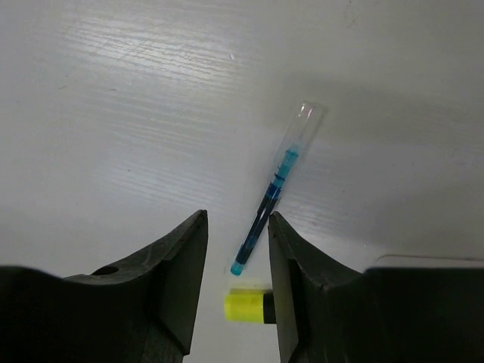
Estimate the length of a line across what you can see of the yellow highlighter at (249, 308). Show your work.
Physical size ≈ 2.6 cm
Edges: (249, 322), (250, 289)
Size in pixels = sqrt((250 - 249)^2 + (322 - 289)^2) = 33 px
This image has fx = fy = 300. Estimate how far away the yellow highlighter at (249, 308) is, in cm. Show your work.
Depth = focal length * physical size / size in pixels = 300 * 2.6 / 33 = 23.6 cm
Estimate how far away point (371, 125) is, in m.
0.179
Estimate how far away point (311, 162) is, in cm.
19.4
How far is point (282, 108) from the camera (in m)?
0.182
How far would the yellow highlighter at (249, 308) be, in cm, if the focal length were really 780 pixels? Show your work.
Depth = focal length * physical size / size in pixels = 780 * 2.6 / 33 = 61.5 cm
